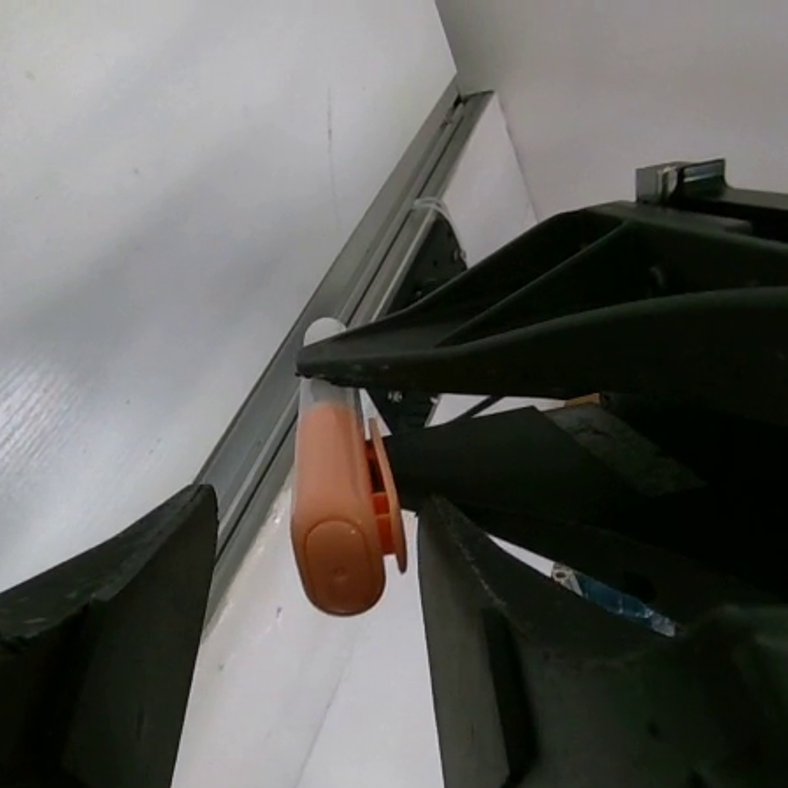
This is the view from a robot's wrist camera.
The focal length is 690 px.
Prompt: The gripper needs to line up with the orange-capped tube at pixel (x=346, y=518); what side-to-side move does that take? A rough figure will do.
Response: 7 millimeters to the right

